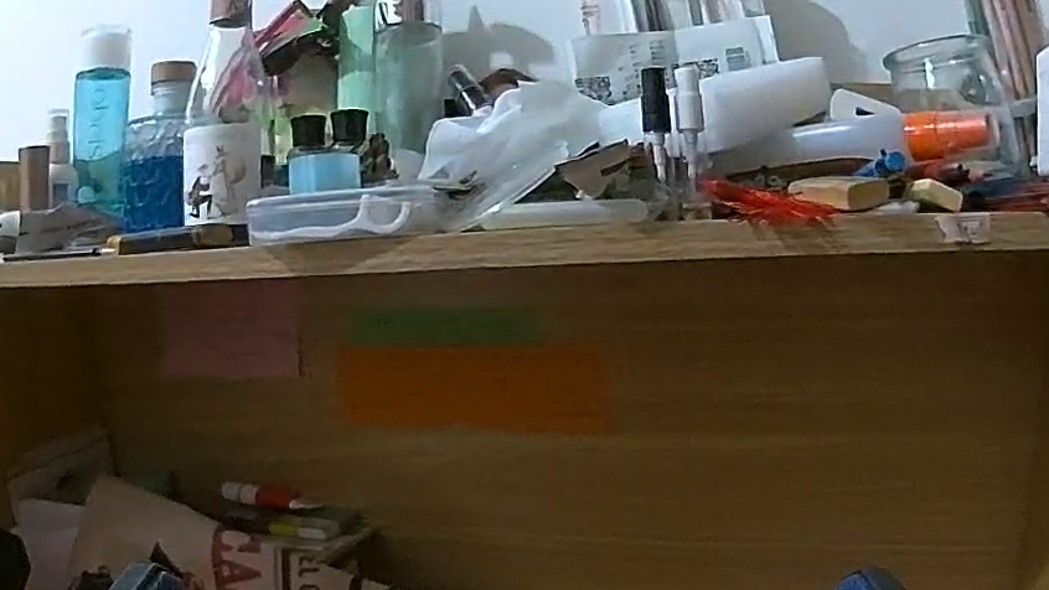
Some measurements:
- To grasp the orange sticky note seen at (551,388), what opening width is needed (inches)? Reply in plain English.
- A grasp on the orange sticky note seen at (551,388) requires a jaw opening of about 2.4 inches.
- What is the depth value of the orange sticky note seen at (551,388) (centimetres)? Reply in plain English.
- Along the camera's viewing axis, the orange sticky note seen at (551,388) is 54.6 centimetres out.
